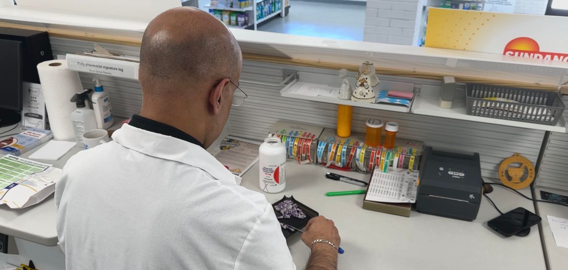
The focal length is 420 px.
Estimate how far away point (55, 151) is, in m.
1.79
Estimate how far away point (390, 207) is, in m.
1.42
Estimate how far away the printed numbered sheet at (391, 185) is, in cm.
150.0
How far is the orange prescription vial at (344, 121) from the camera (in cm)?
168.7
